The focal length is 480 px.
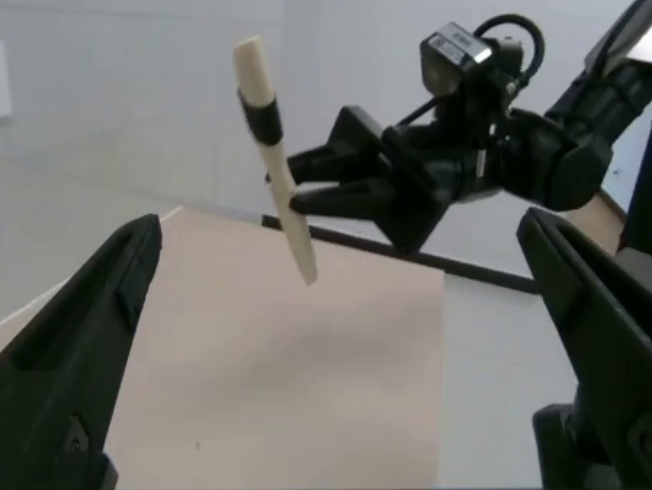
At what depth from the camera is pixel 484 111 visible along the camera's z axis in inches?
13.30

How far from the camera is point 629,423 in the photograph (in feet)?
0.29

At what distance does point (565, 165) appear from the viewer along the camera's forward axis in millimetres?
355

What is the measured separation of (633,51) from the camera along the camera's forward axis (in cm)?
37.5

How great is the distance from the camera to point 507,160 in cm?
36.4

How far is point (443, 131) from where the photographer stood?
0.35 metres

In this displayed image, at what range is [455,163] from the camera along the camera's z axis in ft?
1.11

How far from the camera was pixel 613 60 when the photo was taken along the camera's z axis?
382mm

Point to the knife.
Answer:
(276, 163)
